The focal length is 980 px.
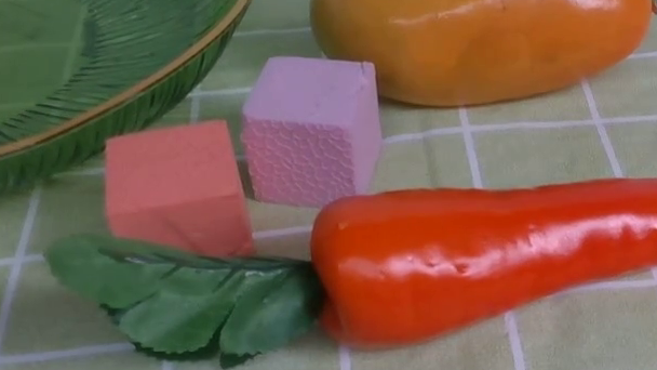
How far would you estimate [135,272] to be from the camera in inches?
10.38

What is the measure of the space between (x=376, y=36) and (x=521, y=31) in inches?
1.98

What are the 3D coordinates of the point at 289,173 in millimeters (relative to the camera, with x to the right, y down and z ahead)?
(-12, -4, 322)

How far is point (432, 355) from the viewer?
0.908ft

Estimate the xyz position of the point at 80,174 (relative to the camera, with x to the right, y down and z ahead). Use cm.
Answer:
(-8.4, -0.3, 35.4)

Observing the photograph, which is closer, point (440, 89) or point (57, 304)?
point (57, 304)

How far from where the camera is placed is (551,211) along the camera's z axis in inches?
10.93

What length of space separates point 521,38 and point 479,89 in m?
0.025

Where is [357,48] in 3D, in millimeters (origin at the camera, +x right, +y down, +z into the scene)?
(10, -48, 349)

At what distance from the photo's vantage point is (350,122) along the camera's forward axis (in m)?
0.303

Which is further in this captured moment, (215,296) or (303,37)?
(303,37)

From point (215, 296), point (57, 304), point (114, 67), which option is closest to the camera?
point (215, 296)

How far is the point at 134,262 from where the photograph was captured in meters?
0.264

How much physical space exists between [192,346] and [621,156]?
0.527ft

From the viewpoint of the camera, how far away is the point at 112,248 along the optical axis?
27.0cm

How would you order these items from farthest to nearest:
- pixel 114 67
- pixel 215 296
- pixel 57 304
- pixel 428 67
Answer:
pixel 114 67 → pixel 428 67 → pixel 57 304 → pixel 215 296

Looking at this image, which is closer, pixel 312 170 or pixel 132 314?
pixel 132 314

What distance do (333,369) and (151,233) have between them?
67mm

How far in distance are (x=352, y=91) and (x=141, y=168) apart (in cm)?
6.8

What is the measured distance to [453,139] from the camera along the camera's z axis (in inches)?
13.73

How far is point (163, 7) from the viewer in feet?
1.395

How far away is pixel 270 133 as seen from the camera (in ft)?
1.024

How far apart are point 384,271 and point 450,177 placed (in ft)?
0.269
